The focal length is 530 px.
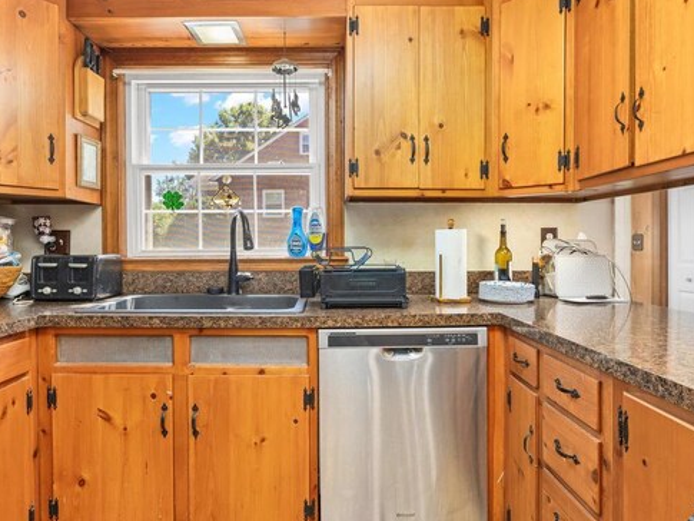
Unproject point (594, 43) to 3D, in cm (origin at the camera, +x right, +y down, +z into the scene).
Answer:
(91, -80, 198)

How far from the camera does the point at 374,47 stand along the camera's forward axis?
229cm

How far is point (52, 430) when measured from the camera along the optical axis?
194cm

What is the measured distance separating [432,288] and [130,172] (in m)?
1.64

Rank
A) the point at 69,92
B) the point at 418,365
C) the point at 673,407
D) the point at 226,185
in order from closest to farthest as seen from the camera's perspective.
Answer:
the point at 673,407, the point at 418,365, the point at 69,92, the point at 226,185

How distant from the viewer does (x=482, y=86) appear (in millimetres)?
2327

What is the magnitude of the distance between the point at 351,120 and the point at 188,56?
978mm

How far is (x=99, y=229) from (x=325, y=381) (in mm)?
1471

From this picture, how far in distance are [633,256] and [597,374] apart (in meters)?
3.83

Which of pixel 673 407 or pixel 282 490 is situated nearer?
pixel 673 407

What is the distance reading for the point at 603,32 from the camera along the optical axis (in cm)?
191

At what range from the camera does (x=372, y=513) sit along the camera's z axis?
1969 mm

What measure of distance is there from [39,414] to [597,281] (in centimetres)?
230

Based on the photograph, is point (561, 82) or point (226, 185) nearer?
point (561, 82)

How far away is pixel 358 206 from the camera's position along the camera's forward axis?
2635 millimetres

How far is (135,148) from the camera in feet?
8.87

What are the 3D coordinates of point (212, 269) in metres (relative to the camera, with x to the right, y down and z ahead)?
(-0.66, 0.04, 2.59)

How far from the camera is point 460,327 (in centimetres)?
196

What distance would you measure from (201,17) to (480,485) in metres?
2.22

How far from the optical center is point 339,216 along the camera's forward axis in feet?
8.69

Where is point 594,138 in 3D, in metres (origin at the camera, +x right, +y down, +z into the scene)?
(0.91, -0.45, 1.99)

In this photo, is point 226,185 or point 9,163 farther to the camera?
point 226,185

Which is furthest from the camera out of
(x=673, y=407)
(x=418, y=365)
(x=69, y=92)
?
(x=69, y=92)
